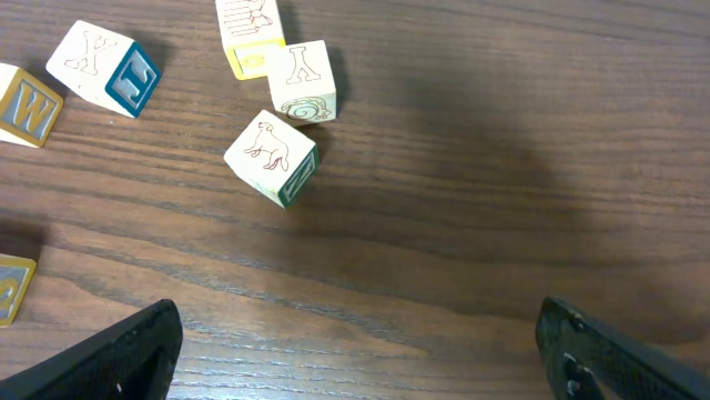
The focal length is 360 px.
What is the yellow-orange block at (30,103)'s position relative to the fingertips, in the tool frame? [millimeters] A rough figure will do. left by 157, up by 41, forward by 104
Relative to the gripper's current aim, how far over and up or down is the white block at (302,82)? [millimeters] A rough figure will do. left by 24, up by 51
